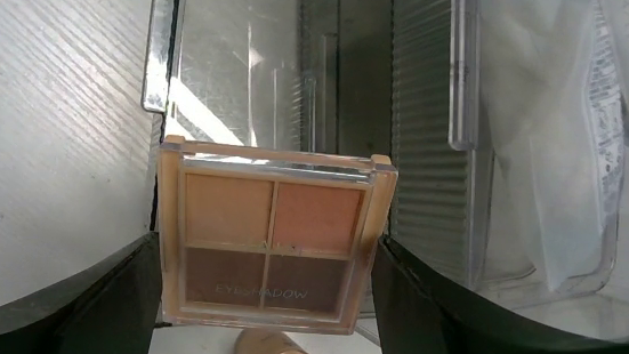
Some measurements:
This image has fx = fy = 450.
the eyeshadow palette at [269, 240] camera range (inches) = 5.5
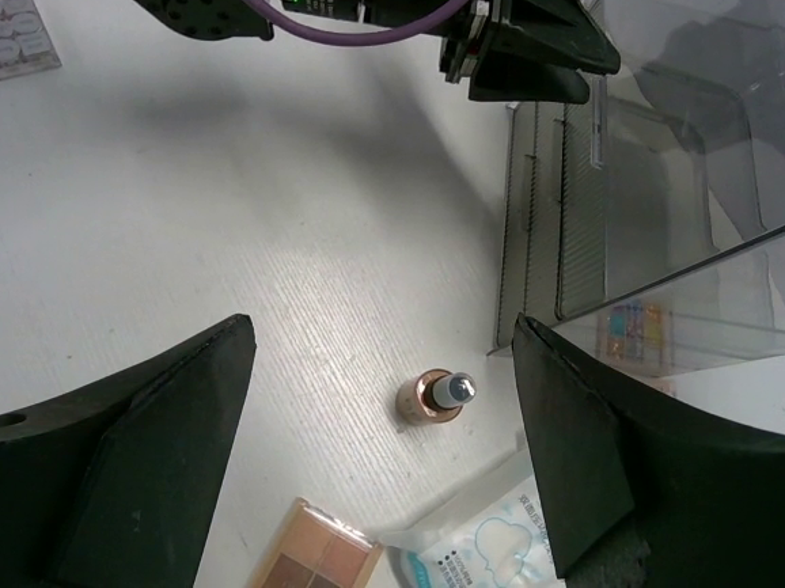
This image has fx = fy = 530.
the peach palette at [326, 557] camera range (inches) = 14.0
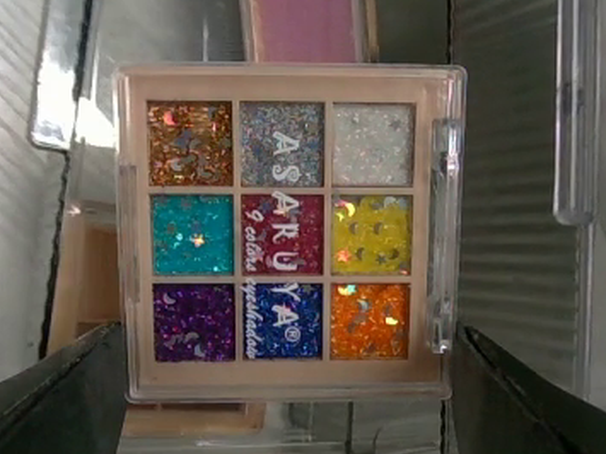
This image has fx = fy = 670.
the open drawer at [504, 53] camera range (inches) = 6.8
